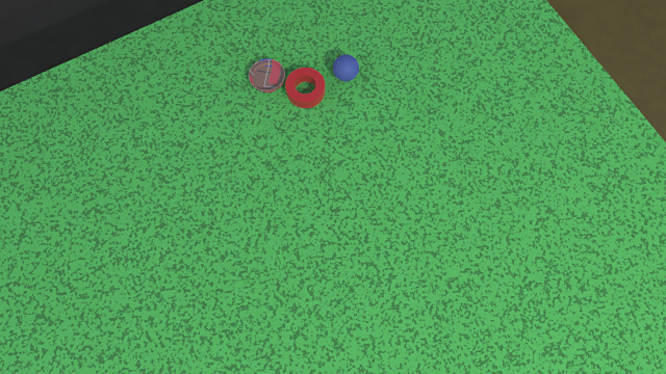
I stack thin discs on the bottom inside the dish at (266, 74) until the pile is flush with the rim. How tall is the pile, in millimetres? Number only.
11
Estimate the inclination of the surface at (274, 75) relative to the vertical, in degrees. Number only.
89
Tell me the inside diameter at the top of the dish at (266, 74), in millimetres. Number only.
52
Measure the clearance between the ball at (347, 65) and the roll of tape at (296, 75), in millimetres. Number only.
18
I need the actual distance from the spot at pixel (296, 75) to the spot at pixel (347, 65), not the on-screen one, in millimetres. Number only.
79
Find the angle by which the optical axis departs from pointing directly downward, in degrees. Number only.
19
